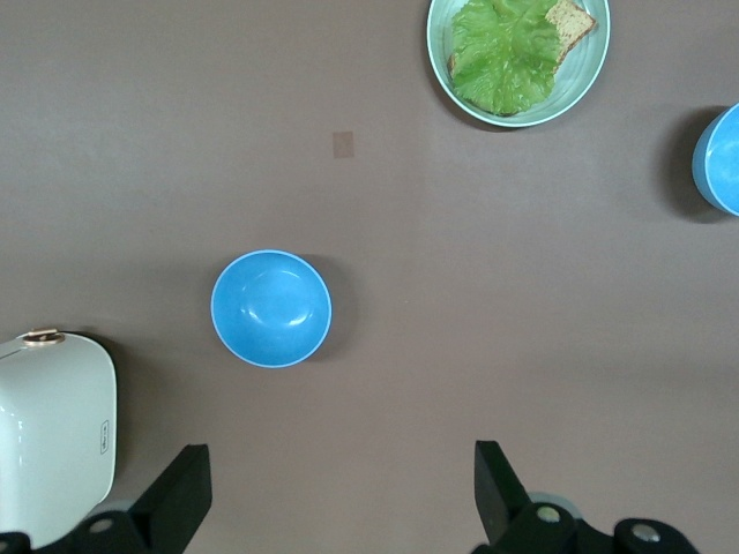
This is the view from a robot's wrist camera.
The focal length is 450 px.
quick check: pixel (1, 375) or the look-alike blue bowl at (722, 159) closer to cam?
pixel (1, 375)
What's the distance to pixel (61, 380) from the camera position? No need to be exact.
roughly 48 centimeters
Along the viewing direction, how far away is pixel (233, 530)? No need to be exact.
roughly 61 centimeters
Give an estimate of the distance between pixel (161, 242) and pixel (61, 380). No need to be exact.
roughly 18 centimeters
